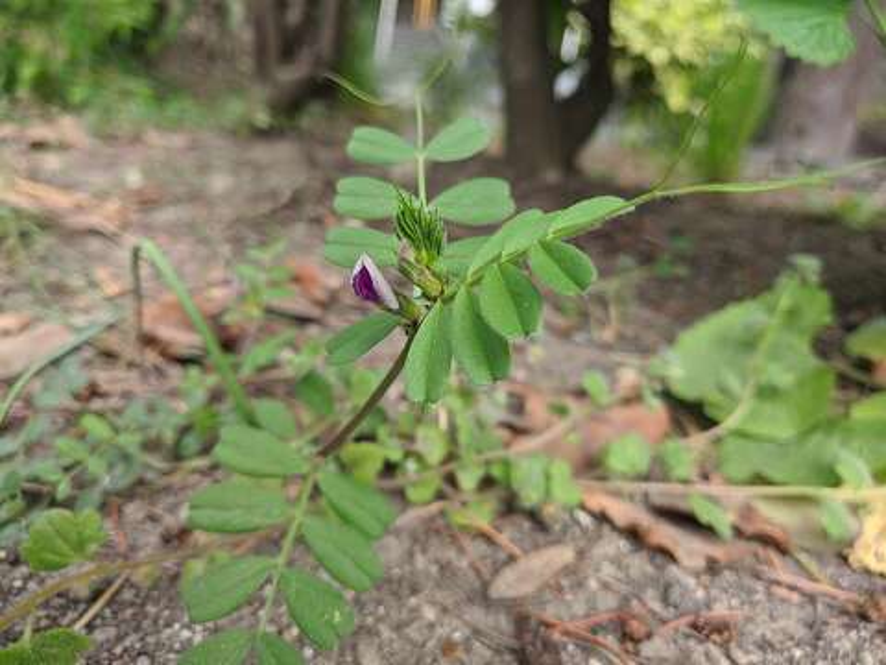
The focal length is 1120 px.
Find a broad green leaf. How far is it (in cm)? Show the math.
Pixel: (237, 507)
Opposite edges: (189, 510), (287, 505)
Apparent span = √((287 − 189)² + (510 − 505)²) = 98 px
Actual span ≈ 1.9 cm
Distance from the camera = focal length × actual span ÷ apparent span = 1120 × 1.9 ÷ 98 = 21.7 cm
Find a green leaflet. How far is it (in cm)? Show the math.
Pixel: (429, 357)
Opposite edges: (421, 401), (440, 302)
Apparent span = √((440 − 421)² + (401 − 302)²) = 101 px
Actual span ≈ 1.8 cm
Distance from the camera = focal length × actual span ÷ apparent span = 1120 × 1.8 ÷ 101 = 20.0 cm
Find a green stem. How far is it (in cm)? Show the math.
Pixel: (194, 320)
Opposite edges: (135, 246), (253, 422)
Apparent span = √((253 − 135)² + (422 − 246)²) = 212 px
Actual span ≈ 4.8 cm
Distance from the camera = focal length × actual span ÷ apparent span = 1120 × 4.8 ÷ 212 = 25.4 cm
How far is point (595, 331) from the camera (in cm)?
35.9
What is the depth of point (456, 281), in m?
0.203
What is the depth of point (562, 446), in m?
0.285
